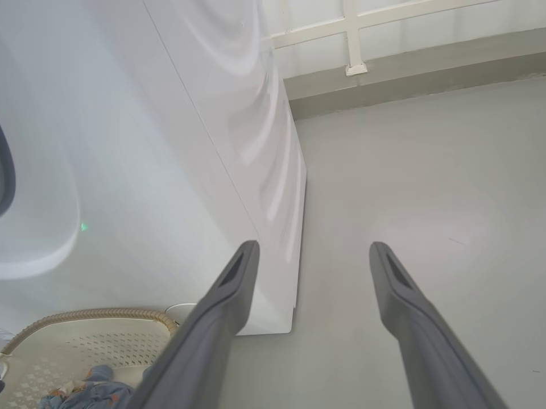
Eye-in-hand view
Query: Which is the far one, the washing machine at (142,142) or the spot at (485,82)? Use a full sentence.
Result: Between the washing machine at (142,142) and the spot at (485,82), the greater distance from the camera belongs to the spot at (485,82).
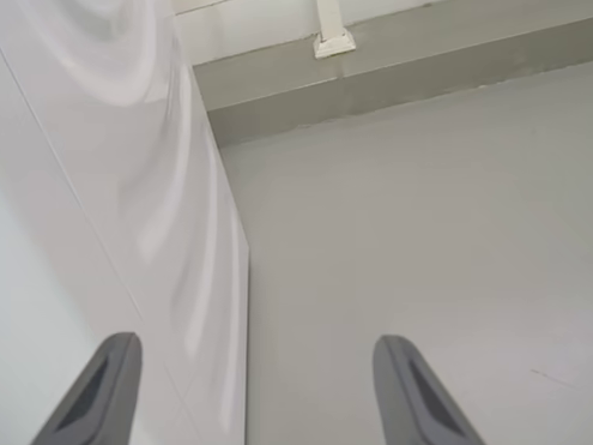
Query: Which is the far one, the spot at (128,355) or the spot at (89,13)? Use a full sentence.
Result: Between the spot at (128,355) and the spot at (89,13), the greater distance from the camera belongs to the spot at (89,13).
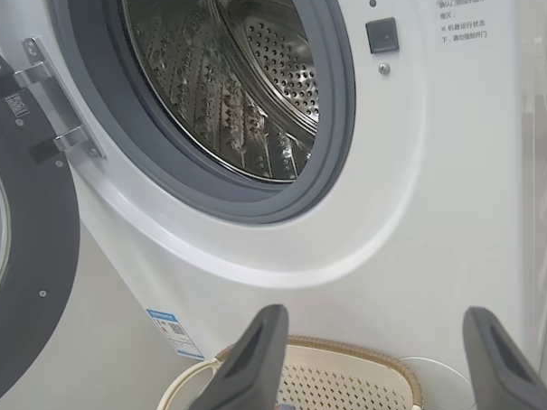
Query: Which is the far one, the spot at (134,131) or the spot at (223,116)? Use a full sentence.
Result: Between the spot at (134,131) and the spot at (223,116), the greater distance from the camera belongs to the spot at (223,116).
